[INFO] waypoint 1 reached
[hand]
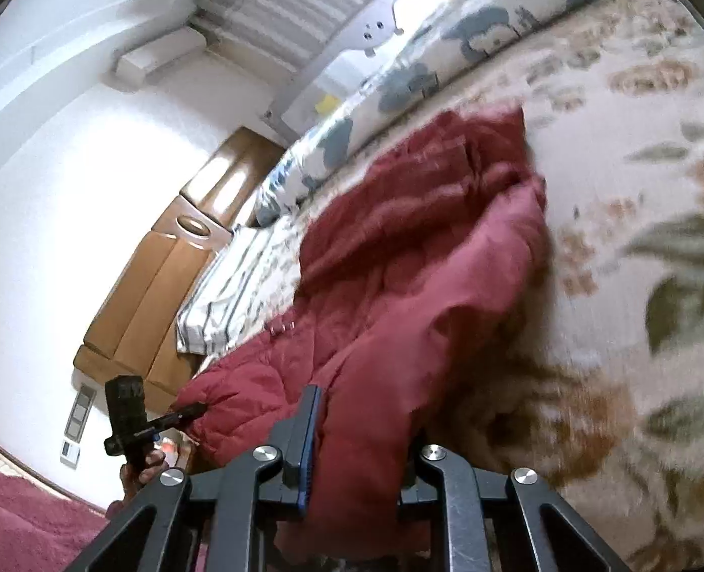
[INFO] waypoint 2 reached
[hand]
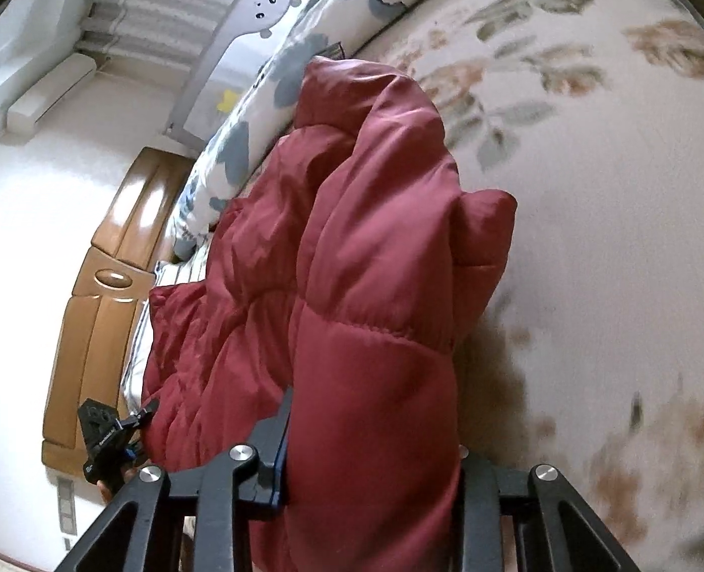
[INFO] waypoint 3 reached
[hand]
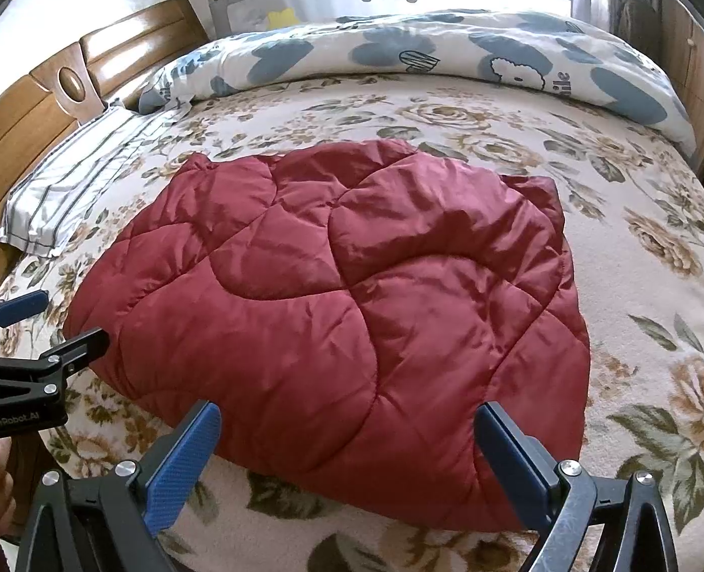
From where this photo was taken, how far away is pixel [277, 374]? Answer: 0.16 m
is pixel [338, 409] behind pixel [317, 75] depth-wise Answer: Nope
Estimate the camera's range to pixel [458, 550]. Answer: 0.15 m
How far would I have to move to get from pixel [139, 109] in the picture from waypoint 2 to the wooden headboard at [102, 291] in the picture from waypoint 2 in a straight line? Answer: 1.40 m
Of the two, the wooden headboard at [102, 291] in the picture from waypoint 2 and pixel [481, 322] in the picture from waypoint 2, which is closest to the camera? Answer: Pixel [481, 322] in the picture from waypoint 2
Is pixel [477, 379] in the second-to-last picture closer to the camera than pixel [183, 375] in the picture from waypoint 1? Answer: Yep
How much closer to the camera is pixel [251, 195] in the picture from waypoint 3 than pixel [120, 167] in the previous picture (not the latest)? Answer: 1.06 m
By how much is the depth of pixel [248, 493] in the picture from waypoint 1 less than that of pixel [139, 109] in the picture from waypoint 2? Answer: 1.46 m
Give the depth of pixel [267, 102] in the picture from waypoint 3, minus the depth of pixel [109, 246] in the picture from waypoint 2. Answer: -0.43 m
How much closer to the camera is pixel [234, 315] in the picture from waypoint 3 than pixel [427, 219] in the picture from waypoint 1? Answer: 0.17 m
